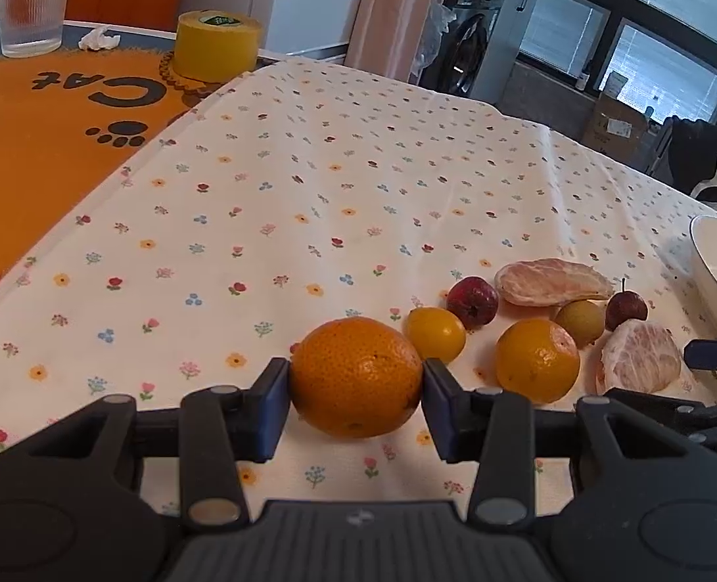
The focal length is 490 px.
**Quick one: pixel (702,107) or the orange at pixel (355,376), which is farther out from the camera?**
pixel (702,107)

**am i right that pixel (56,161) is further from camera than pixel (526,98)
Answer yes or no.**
No.

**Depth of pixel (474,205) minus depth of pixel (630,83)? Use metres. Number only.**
-1.97

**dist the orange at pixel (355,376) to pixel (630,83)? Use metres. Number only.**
2.92

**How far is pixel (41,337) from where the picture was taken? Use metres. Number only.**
0.17

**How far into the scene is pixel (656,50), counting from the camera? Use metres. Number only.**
2.11

